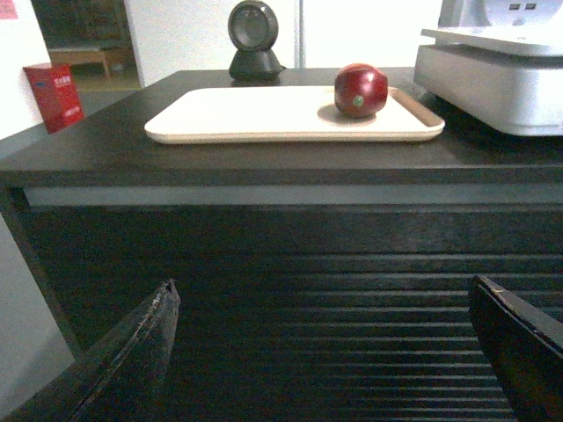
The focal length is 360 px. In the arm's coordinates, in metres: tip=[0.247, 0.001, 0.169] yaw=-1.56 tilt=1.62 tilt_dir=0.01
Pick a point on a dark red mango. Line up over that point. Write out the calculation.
Dark red mango: pixel (359, 89)
Going straight down, the gripper lands at: (315, 401)
Error right in the picture ~ 0.067 m
Error up in the picture ~ 0.324 m
Picture right, in the arm's axes = (cos(yaw), sin(yaw)) = (cos(-1.56), sin(-1.56)) = (0.011, -1.000)
Picture up, in the arm's axes = (-sin(yaw), cos(yaw)) = (1.000, 0.011)
Move = error right * picture right + error up * picture up = 0.067 * (0.011, -1.000) + 0.324 * (1.000, 0.011) = (0.325, -0.063) m
Target = tip + move = (0.247, 0.001) + (0.325, -0.063) = (0.572, -0.062) m
Distance to move = sqrt(0.325**2 + (-0.063)**2) = 0.331 m
Already lined up (within 0.02 m)? 0.331 >= 0.02, so no
